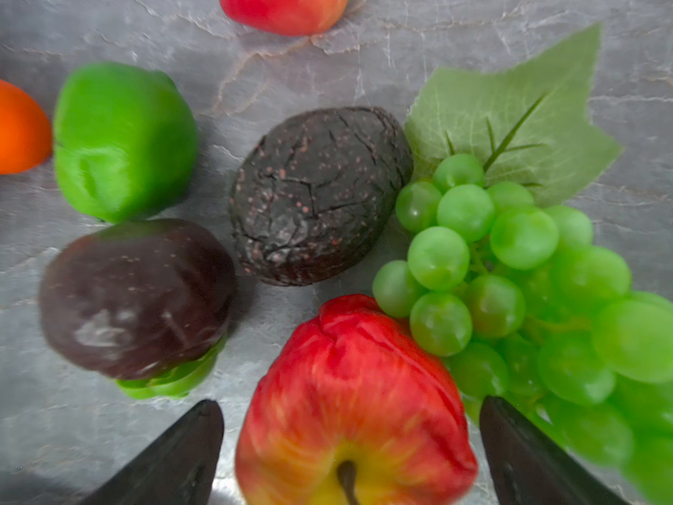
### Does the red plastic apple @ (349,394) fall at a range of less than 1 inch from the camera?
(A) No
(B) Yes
A

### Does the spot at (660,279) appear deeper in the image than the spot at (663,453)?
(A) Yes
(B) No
A

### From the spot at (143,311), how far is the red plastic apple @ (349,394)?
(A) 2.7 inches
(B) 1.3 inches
A

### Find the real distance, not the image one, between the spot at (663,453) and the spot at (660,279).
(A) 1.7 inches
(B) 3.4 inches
B

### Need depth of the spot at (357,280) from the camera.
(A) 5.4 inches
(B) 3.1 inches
A

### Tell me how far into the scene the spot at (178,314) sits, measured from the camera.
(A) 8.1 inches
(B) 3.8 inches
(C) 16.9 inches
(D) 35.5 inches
B

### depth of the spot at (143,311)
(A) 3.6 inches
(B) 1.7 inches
A

